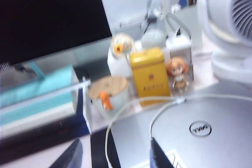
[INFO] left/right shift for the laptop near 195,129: 4.8 in right.
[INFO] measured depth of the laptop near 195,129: 14.4 in.
